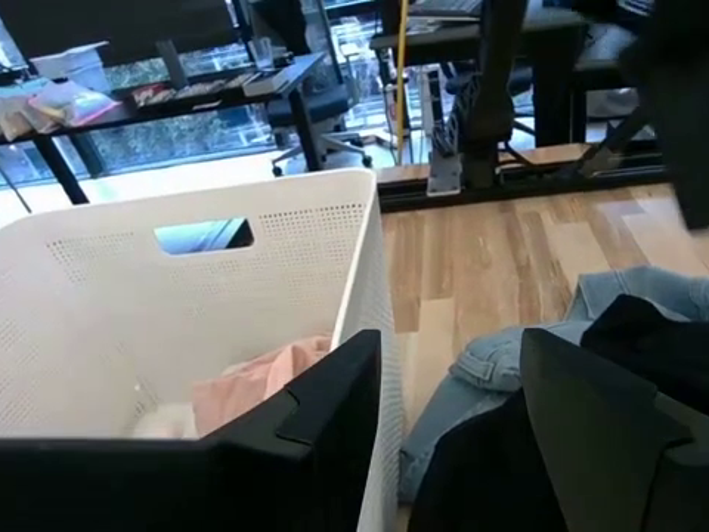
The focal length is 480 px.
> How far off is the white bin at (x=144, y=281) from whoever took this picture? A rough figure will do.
42 centimeters
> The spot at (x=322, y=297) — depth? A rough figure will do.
40 centimeters
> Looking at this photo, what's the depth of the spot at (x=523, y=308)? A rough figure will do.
51 centimeters
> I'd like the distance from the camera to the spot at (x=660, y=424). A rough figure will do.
6 centimeters
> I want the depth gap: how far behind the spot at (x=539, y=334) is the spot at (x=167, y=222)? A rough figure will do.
29 centimeters
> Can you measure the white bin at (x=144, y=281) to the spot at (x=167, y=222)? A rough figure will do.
7 centimeters
